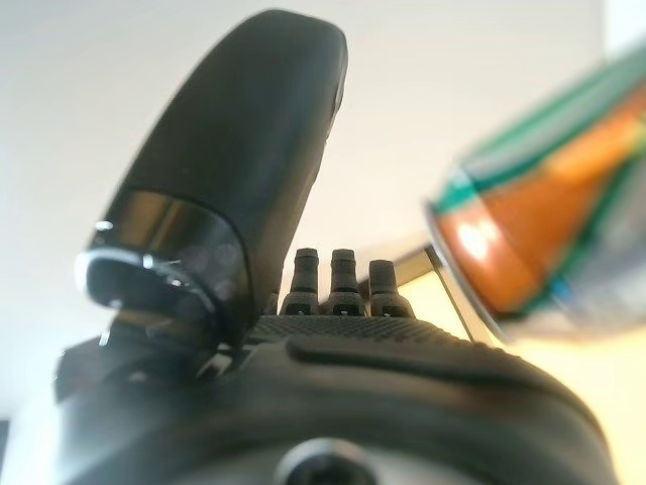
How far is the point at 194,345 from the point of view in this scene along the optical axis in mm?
54

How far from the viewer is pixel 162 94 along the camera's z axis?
0.244 metres

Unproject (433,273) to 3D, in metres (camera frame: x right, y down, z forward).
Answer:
(0.258, 0.063, 0.583)

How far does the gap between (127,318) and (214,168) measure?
0.103 feet

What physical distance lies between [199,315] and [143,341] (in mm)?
11

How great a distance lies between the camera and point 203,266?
0.166 ft

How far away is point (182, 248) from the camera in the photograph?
0.050 metres

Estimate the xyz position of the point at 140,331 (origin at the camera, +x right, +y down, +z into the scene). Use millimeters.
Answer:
(-28, 16, 54)

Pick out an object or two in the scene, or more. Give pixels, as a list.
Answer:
- can (550, 237)

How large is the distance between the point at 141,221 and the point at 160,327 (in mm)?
19

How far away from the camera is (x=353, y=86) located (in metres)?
0.274

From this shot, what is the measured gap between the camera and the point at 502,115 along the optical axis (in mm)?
341

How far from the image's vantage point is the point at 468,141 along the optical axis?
366 millimetres

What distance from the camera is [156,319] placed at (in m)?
0.055
